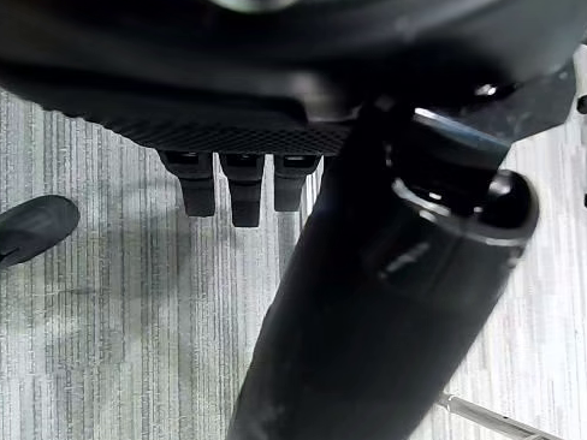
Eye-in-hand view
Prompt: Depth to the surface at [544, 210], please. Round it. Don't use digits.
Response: Forty-one inches

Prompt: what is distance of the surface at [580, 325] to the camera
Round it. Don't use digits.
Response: Forty-five inches

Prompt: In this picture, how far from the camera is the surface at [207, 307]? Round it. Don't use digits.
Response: Twenty-four inches

